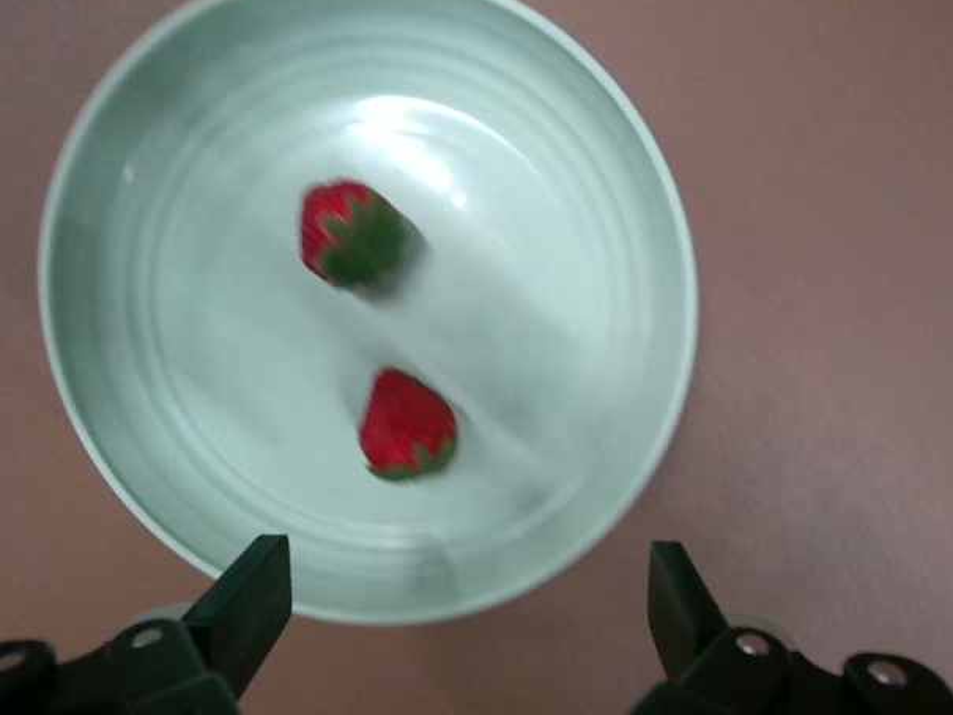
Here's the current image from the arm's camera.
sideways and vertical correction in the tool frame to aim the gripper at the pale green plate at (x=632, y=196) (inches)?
It's 1.9 in right and 4.1 in up in the gripper's frame.
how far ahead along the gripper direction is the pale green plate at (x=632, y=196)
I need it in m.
0.028 m forward.
